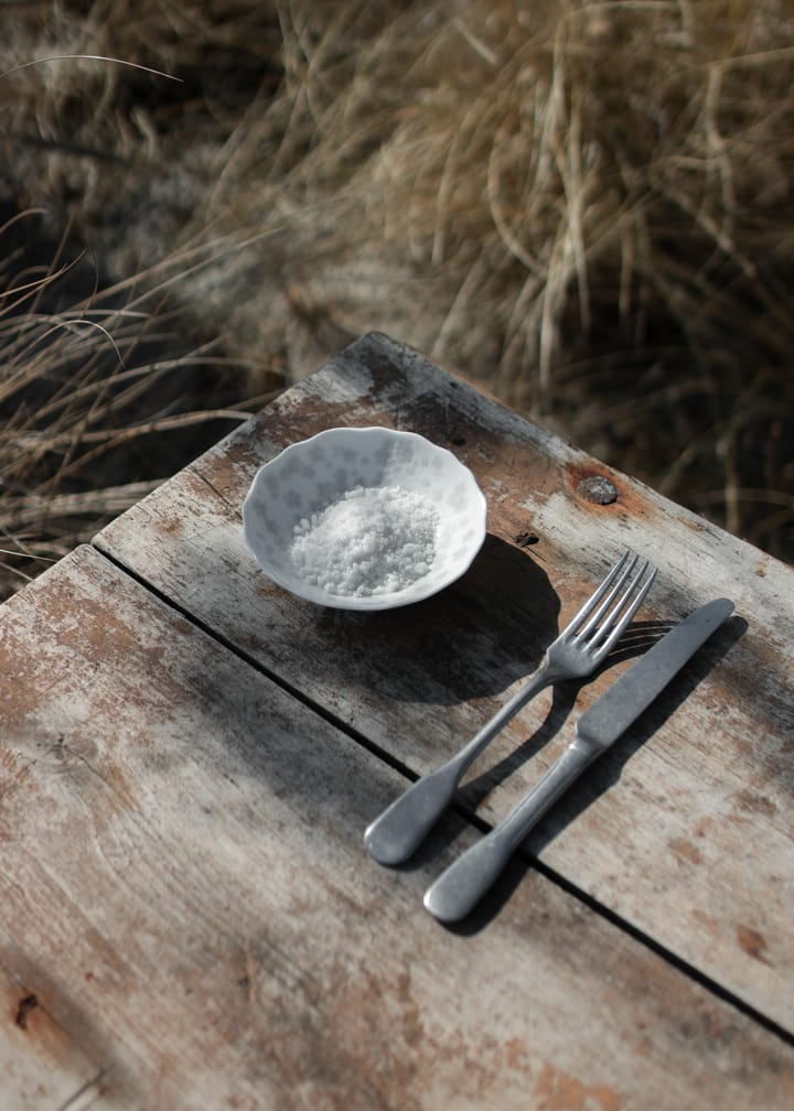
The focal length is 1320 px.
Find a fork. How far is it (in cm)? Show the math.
Pixel: (553, 669)
Opposite edges: (373, 855), (651, 567)
Size in the image = sqrt((651 - 373)^2 + (855 - 567)^2) = 400 px
Real size: about 16.5 cm
Depth = focal length * real size / size in the image = 1320 * 16.5 / 400 = 54.5 cm
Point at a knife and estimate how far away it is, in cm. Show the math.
Pixel: (573, 759)
Opposite edges: (433, 914), (720, 597)
Size in the image = sqrt((720 - 433)^2 + (914 - 597)^2) = 428 px
Real size: about 16.8 cm
Depth = focal length * real size / size in the image = 1320 * 16.8 / 428 = 51.8 cm
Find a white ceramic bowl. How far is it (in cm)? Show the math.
Pixel: (367, 470)
Opposite edges: (243, 506), (485, 506)
Size in the image = 485 - 243 = 242 px
Real size: about 11.0 cm
Depth = focal length * real size / size in the image = 1320 * 11.0 / 242 = 60.0 cm
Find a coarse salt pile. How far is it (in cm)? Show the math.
Pixel: (367, 542)
Opposite edges: (292, 561), (437, 525)
Size in the image = sqrt((437 - 292)^2 + (561 - 525)^2) = 149 px
Real size: about 6.5 cm
Depth = focal length * real size / size in the image = 1320 * 6.5 / 149 = 57.6 cm
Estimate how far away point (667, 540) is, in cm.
61.2
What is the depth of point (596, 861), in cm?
49.8
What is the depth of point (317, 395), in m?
0.668
